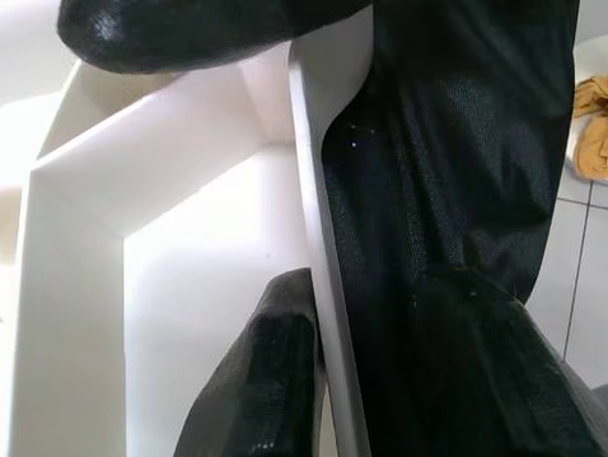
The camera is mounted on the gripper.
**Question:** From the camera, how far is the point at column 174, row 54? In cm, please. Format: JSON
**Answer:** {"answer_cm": 8.4}

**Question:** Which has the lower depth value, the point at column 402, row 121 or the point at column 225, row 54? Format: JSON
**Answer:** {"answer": "point at column 225, row 54"}

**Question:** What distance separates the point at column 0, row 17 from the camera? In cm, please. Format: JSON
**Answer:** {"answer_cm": 16.6}

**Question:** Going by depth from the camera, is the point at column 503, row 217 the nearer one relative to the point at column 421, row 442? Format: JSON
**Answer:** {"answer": false}

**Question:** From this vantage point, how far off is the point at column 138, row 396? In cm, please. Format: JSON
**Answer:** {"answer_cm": 13.8}

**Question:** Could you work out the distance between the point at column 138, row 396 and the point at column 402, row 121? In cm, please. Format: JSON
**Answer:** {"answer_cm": 9.7}

